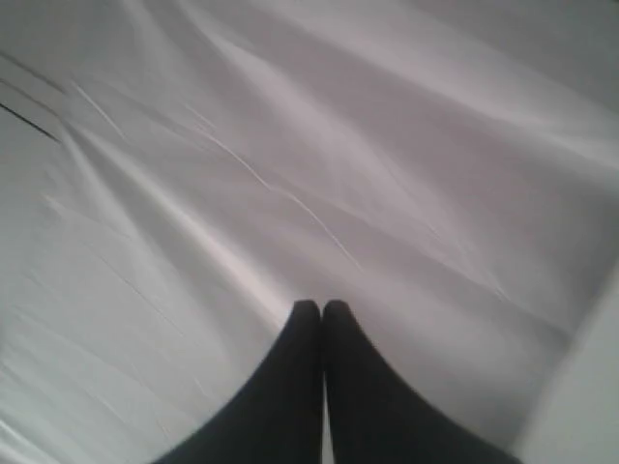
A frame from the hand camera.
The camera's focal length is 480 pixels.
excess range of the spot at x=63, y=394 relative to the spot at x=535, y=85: 17.1 cm
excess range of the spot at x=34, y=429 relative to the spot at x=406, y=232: 11.8 cm
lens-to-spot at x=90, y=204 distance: 77.2 cm
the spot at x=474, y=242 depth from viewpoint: 70.4 cm
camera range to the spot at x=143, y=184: 76.2 cm
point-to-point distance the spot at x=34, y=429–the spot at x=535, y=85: 97.2 cm
